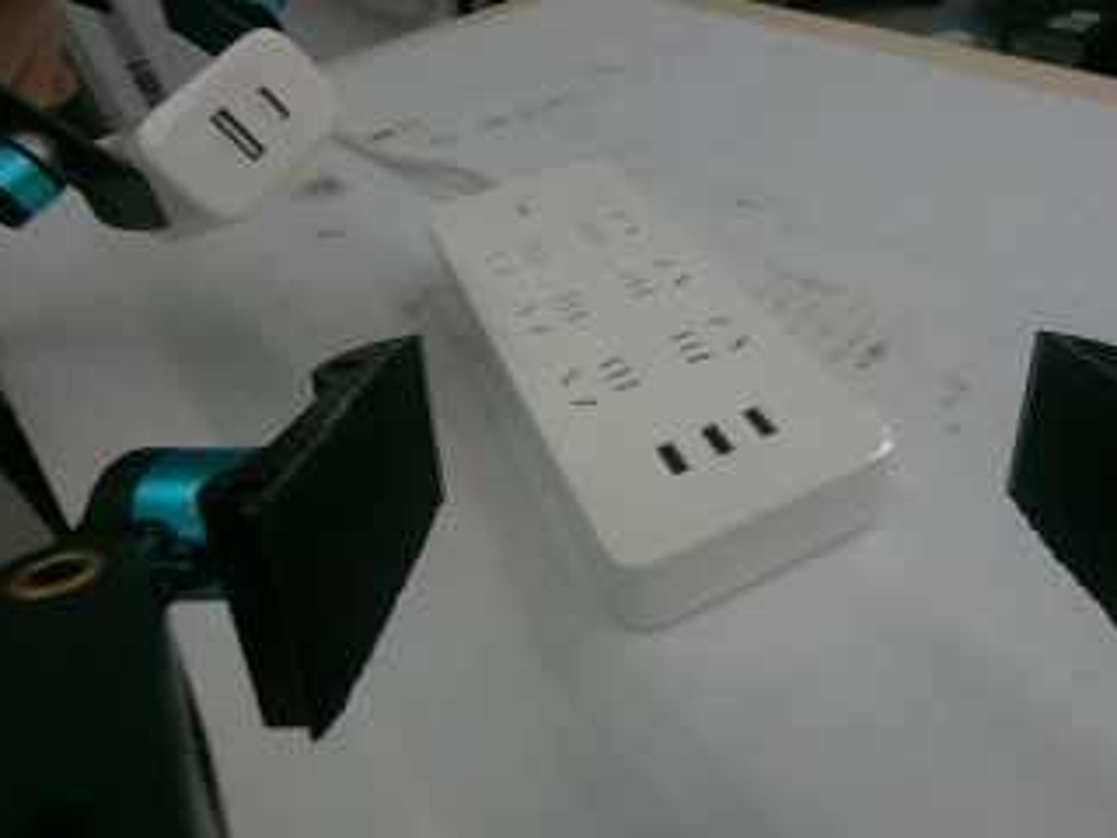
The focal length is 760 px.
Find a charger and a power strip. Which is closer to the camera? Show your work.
Charger: at (228, 134), depth ≈ 17.5 cm
Power strip: at (720, 448), depth ≈ 21.1 cm
Comparison: 17.5 < 21.1
Closer to the camera: charger
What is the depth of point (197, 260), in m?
0.37
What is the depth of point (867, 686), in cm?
19.0
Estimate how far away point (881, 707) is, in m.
0.19
